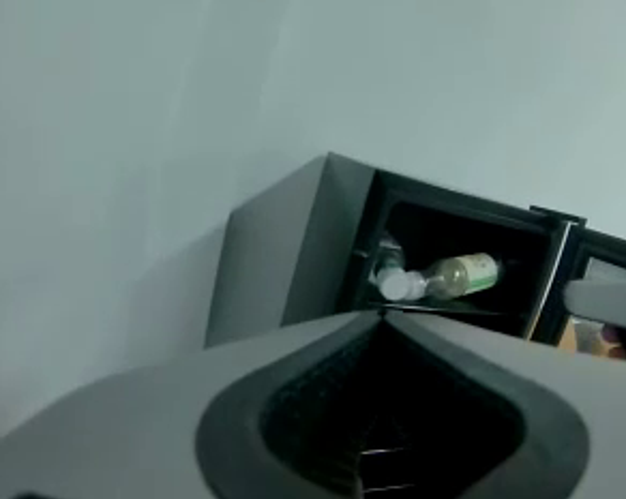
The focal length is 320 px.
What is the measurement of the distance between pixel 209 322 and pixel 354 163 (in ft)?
1.850

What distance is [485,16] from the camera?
612mm

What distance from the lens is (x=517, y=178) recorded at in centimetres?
79.2

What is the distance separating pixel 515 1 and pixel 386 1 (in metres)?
0.407

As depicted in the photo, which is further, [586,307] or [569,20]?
[569,20]

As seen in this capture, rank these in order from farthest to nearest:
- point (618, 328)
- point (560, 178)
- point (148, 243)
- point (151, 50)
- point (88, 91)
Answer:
point (560, 178) > point (148, 243) > point (151, 50) > point (88, 91) > point (618, 328)

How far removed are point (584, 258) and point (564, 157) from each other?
0.586m

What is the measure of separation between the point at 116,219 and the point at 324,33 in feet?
1.819

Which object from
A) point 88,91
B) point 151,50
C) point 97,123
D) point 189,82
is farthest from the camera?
point 189,82

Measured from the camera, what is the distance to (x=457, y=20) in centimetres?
61.3

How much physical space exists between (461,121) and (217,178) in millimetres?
602

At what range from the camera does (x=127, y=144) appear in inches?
18.12

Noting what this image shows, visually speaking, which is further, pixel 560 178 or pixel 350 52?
pixel 560 178

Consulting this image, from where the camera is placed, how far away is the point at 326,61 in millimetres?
630

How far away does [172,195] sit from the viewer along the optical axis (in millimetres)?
642

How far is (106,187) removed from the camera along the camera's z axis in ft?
1.443

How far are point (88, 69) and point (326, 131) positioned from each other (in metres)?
0.490

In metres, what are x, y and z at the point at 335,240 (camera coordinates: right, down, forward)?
(0.034, -0.012, 0.499)

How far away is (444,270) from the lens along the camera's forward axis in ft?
1.598

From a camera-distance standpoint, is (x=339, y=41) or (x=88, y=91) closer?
(x=88, y=91)

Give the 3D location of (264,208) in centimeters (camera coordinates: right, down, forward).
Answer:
(-11.0, -8.9, 74.0)

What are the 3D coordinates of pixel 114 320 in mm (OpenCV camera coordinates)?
(-362, 143, 587)

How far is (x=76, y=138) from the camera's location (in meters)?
0.335
